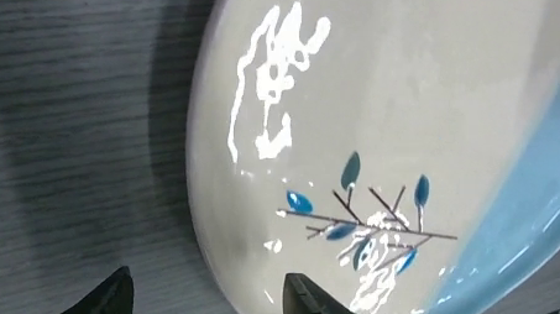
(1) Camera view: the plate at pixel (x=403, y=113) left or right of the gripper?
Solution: Right
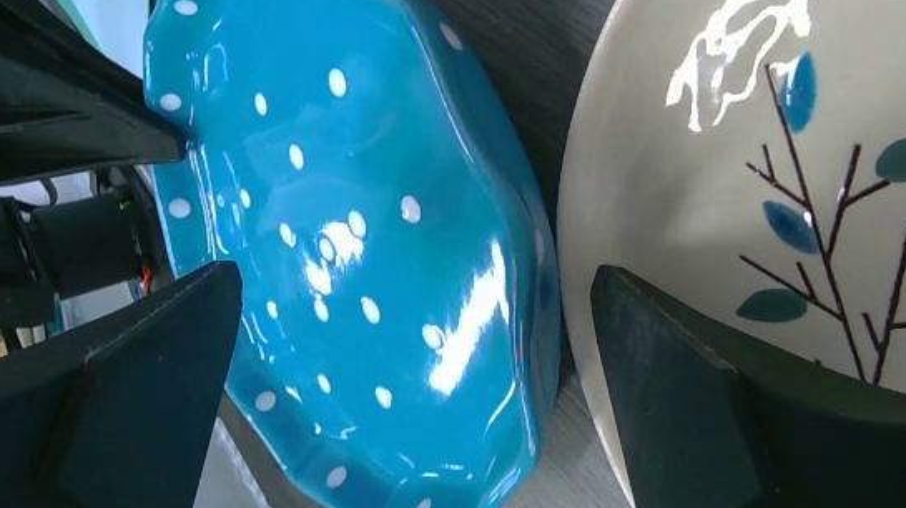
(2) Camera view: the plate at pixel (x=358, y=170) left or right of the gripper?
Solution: Left
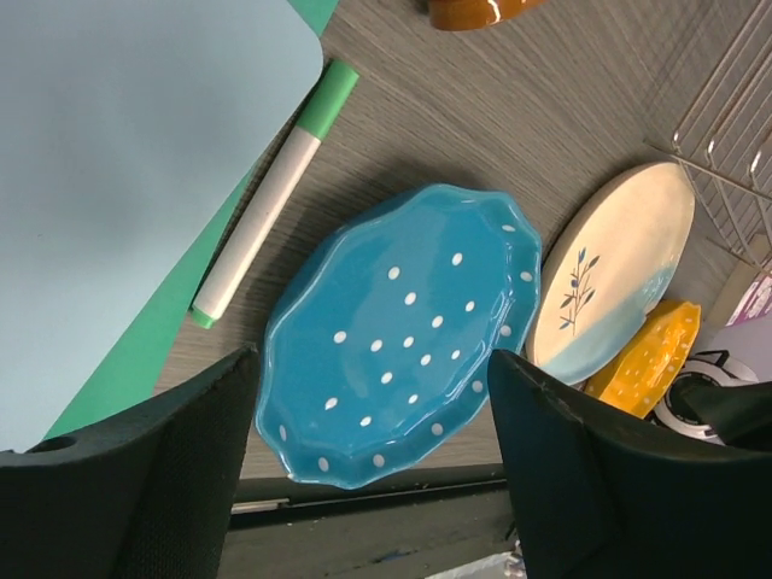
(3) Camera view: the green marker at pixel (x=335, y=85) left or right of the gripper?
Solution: Left
